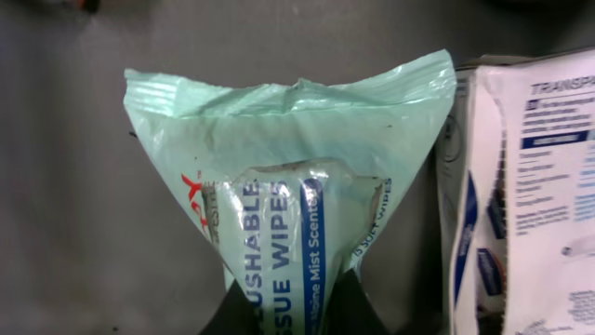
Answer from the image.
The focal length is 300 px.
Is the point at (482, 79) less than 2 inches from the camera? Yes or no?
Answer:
no
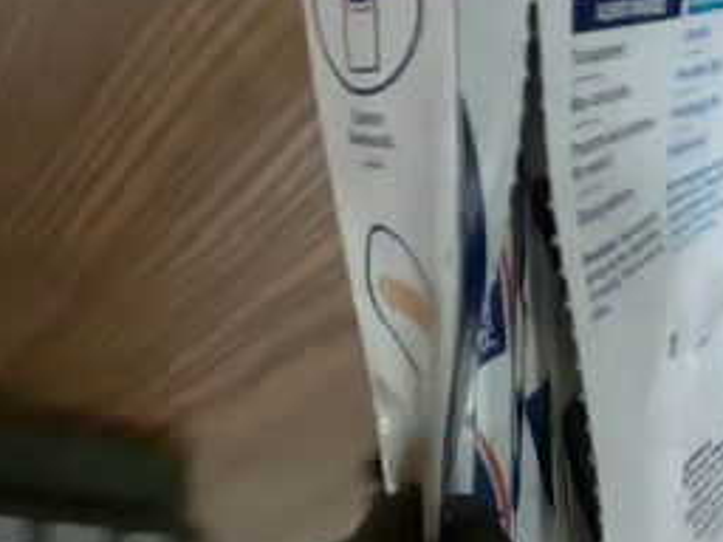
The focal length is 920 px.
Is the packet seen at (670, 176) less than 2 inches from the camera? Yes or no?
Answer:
no
